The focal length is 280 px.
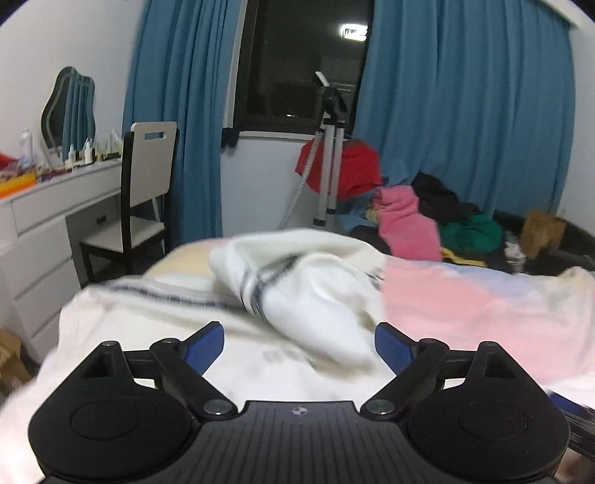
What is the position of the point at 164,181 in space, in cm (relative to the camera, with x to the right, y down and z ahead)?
(-69.3, -36.9, 123.6)

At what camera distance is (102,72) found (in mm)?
1102

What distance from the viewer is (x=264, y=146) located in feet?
5.426

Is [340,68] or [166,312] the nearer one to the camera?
[166,312]

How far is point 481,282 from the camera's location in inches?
21.33

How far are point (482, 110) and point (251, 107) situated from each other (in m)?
1.561

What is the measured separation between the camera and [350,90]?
1513 mm

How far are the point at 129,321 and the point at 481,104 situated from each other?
2048 mm

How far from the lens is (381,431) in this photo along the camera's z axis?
5.0cm

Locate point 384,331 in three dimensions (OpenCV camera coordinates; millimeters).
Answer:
(40, 38, 125)

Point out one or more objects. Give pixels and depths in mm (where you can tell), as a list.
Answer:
- pastel bedspread (465, 298): 483 mm
- cream garment (309, 287)

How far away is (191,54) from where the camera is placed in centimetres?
134.5

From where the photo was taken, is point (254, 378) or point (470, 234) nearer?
point (254, 378)

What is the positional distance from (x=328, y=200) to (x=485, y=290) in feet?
2.814

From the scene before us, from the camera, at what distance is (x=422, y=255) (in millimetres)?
1127

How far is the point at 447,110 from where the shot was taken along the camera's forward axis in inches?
54.84

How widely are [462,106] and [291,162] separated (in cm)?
120.0

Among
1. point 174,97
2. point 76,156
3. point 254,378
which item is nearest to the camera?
point 254,378
